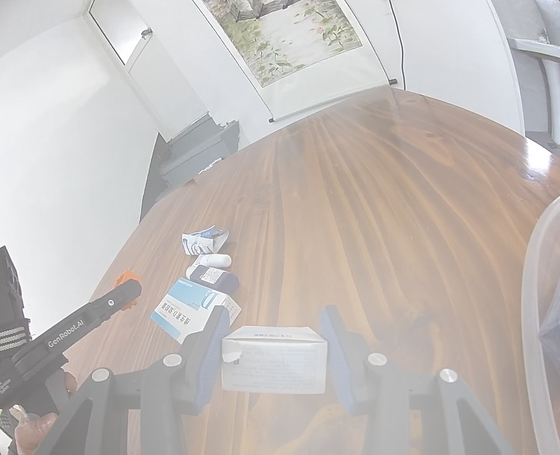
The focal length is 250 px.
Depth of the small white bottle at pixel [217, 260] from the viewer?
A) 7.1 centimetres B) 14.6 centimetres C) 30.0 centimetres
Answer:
C) 30.0 centimetres
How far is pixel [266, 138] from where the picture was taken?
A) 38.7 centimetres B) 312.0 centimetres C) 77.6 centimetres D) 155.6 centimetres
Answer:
C) 77.6 centimetres
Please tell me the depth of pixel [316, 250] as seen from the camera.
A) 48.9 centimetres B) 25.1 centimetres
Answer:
B) 25.1 centimetres
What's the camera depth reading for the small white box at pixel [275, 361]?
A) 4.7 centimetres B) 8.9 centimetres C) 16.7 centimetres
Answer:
B) 8.9 centimetres
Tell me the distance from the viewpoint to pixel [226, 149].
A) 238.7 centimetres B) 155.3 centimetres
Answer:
B) 155.3 centimetres
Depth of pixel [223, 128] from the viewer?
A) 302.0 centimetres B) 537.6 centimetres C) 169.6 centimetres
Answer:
C) 169.6 centimetres
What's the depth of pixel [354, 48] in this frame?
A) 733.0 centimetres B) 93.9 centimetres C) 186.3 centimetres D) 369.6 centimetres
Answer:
B) 93.9 centimetres
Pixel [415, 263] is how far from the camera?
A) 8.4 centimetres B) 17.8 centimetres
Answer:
B) 17.8 centimetres
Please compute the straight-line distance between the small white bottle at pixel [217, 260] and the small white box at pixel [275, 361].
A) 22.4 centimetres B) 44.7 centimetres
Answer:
A) 22.4 centimetres
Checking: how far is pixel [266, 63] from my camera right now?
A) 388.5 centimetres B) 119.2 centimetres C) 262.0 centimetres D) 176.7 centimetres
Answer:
B) 119.2 centimetres
